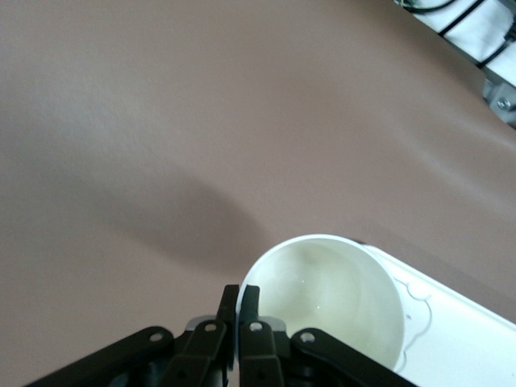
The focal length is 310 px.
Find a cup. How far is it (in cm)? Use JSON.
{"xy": [321, 281], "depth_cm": 21.3}
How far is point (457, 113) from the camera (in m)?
0.316
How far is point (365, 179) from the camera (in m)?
0.306
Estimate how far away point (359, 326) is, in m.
0.175
